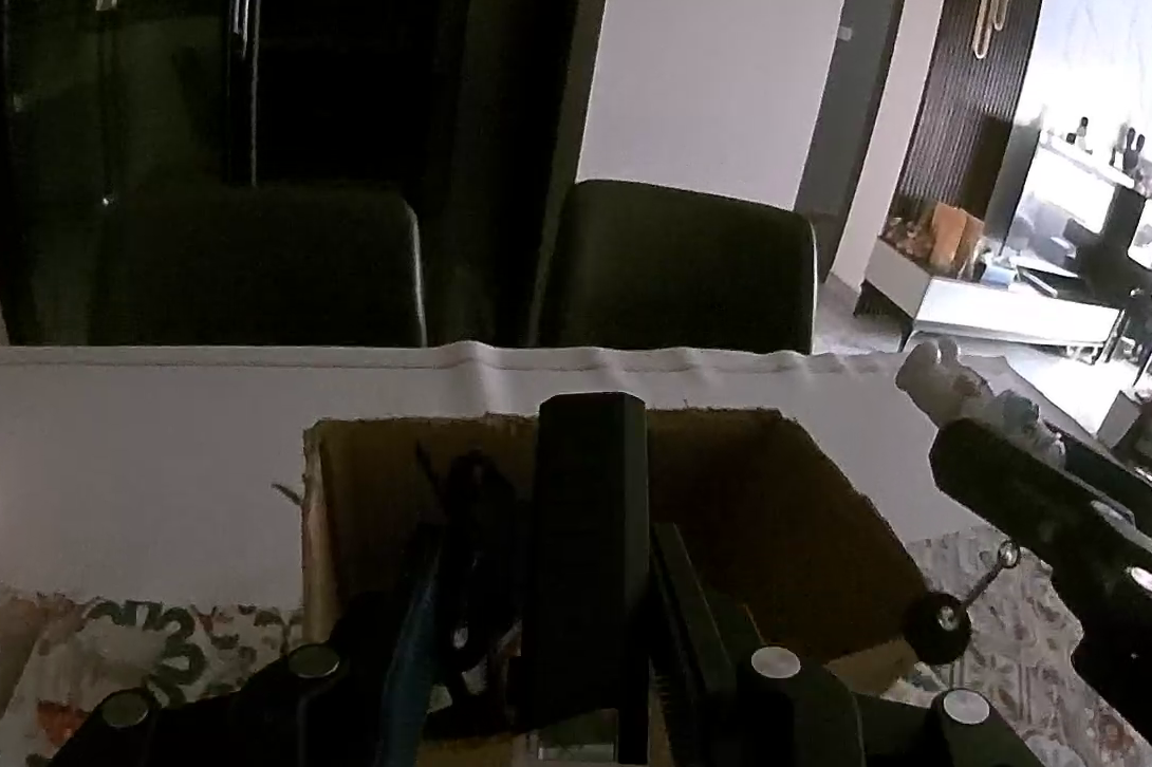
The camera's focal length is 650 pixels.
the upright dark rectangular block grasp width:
2.0 cm
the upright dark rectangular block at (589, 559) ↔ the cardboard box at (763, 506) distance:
25.5 cm
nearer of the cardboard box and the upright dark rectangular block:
The upright dark rectangular block
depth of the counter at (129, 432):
43.7 cm
